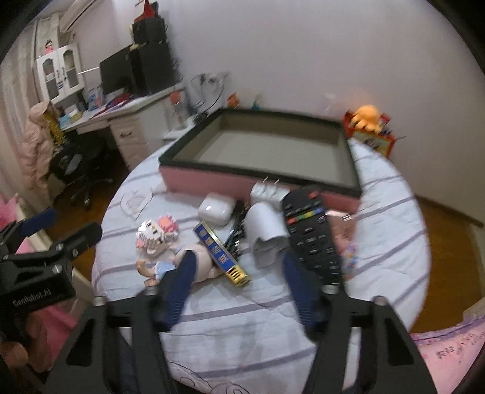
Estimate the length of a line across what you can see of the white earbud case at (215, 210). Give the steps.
True span ≈ 4.2 cm
Edges: (200, 205), (231, 215)
Apparent span = √((231 − 200)² + (215 − 205)²) = 33 px
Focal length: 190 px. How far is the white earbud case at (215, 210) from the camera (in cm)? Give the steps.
Distance = focal length × true span / apparent span = 190 × 4.2 / 33 = 24.2 cm
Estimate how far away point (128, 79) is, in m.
1.030
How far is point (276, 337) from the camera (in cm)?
13.6
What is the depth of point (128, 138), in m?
0.977
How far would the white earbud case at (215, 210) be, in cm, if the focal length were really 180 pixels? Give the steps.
Distance = focal length × true span / apparent span = 180 × 4.2 / 33 = 22.9 cm
